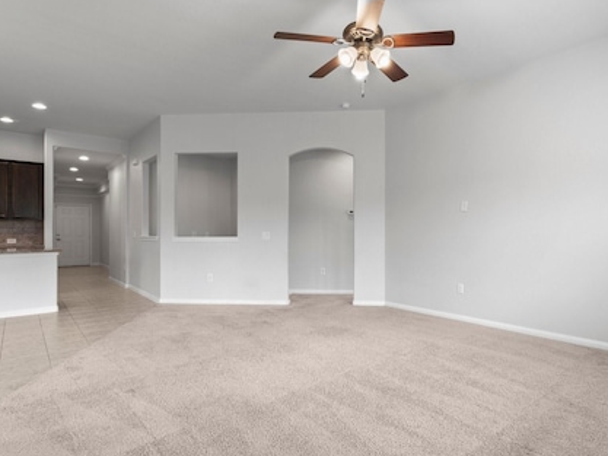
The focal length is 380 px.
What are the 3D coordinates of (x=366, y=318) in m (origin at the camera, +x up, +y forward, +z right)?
(-1.11, 4.63, 0.79)

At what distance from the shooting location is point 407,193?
16.5ft

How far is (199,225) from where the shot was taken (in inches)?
297

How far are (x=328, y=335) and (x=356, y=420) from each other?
1.78 meters

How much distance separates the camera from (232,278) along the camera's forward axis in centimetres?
569

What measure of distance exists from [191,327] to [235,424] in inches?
92.8

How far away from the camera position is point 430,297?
186 inches

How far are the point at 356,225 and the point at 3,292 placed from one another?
4597 millimetres

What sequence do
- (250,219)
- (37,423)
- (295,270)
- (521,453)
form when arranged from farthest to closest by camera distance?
(295,270) → (250,219) → (37,423) → (521,453)

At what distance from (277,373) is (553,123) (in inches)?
137

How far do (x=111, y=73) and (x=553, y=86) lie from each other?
4.57 metres

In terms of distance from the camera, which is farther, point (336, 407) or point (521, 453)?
point (336, 407)

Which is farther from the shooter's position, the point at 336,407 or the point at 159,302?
the point at 159,302

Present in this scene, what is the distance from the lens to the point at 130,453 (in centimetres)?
191

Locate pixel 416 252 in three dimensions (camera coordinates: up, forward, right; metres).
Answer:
(-0.33, 4.90, 1.50)

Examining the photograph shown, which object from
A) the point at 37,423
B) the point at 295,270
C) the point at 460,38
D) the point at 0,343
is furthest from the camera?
the point at 295,270

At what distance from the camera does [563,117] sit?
3.48 m

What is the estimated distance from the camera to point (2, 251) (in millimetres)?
5388

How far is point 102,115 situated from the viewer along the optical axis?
5.85m

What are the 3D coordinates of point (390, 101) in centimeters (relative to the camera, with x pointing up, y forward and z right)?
(168, 498, 116)

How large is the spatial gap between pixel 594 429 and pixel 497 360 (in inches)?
42.9

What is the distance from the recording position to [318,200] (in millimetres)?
6675

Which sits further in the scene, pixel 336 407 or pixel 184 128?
pixel 184 128
